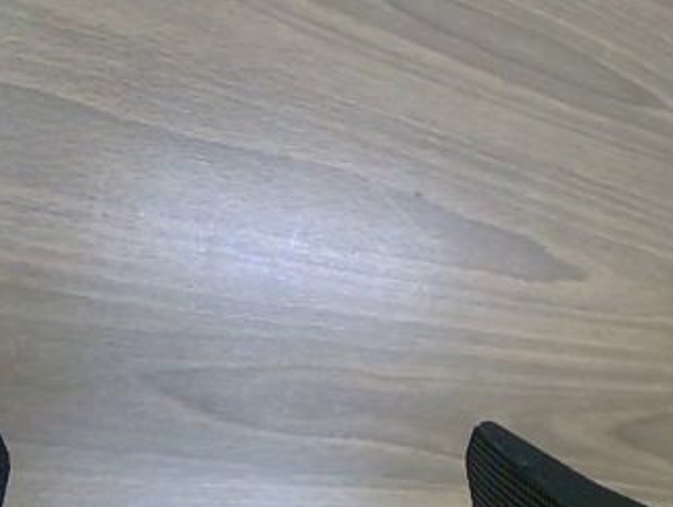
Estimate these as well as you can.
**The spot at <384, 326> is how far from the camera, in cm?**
roughly 30.2 centimetres

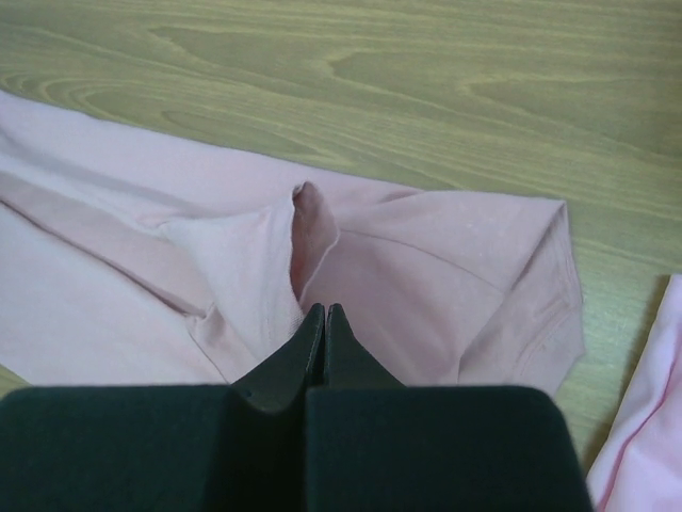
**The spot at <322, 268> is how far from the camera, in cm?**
roughly 29.3 centimetres

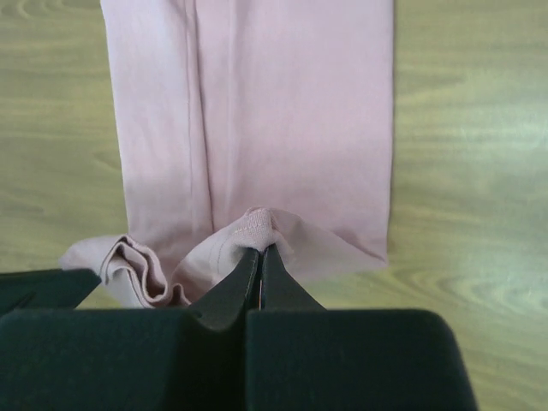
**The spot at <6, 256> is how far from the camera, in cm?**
roughly 40.8 centimetres

